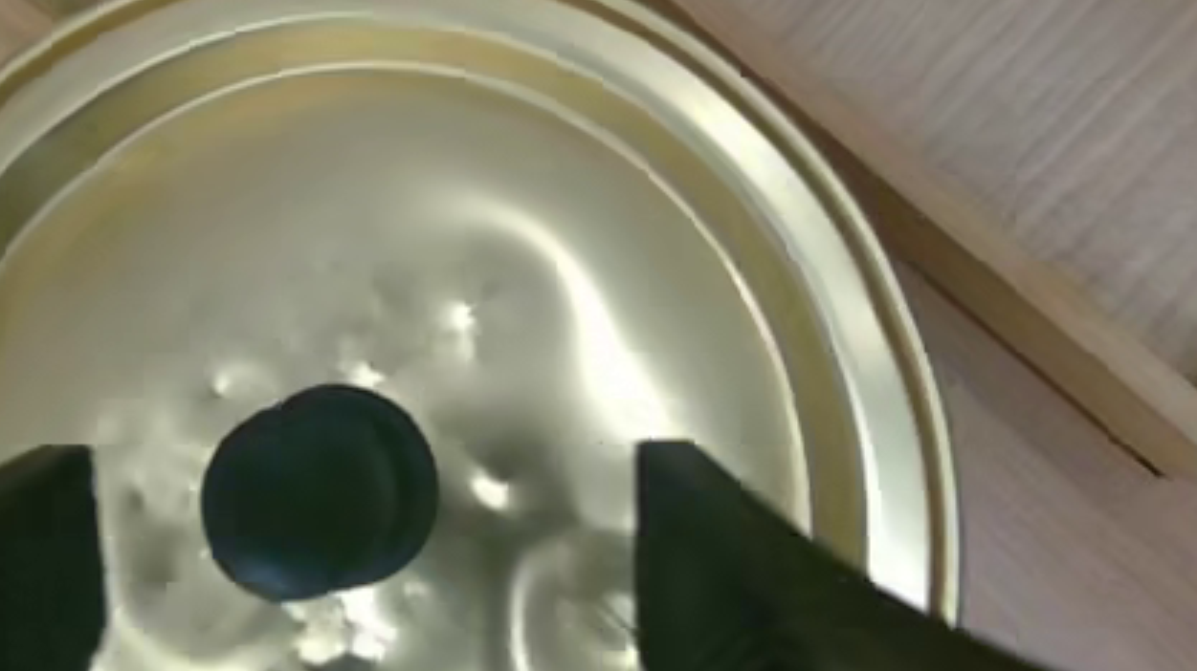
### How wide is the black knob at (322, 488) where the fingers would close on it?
3.0 centimeters

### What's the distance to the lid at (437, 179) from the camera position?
17.0 centimeters

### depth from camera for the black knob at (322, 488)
13.4 centimeters

